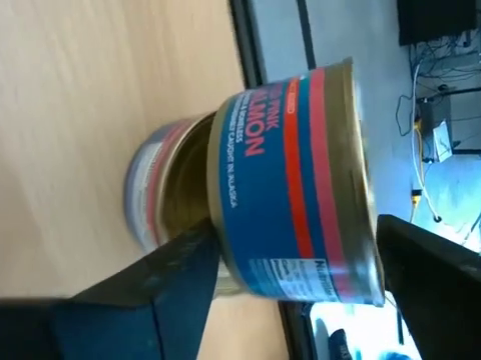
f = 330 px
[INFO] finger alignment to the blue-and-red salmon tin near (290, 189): left 0 cm, up 2 cm
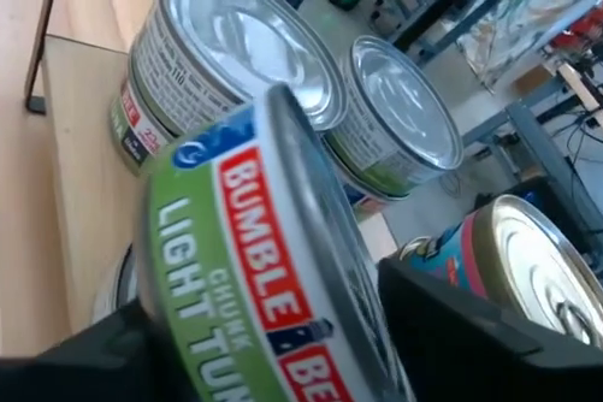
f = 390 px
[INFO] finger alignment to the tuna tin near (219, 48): left 2 cm, up 6 cm
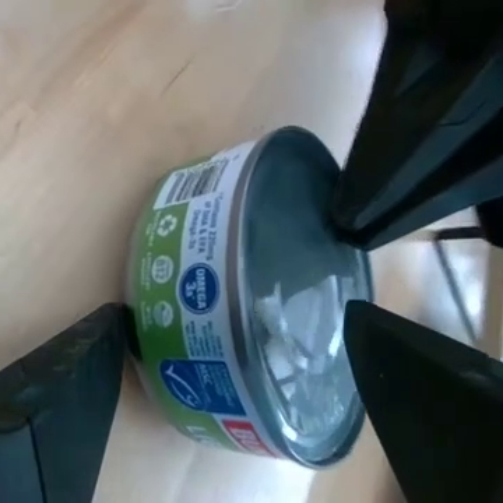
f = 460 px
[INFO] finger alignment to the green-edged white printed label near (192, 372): left 1 cm, down 0 cm
